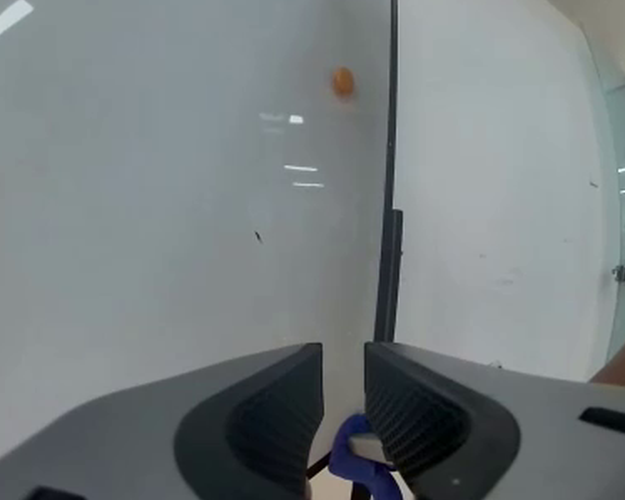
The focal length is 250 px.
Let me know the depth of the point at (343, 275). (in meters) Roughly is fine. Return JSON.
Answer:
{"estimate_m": 0.29}
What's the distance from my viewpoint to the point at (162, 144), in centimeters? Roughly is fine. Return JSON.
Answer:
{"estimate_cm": 14}
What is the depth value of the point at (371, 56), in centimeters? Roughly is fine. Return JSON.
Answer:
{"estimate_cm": 28}
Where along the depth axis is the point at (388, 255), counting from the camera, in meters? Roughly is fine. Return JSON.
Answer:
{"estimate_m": 0.35}
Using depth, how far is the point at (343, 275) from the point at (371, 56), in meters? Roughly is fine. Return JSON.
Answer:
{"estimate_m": 0.30}
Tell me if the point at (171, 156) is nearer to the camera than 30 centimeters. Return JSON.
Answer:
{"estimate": true}
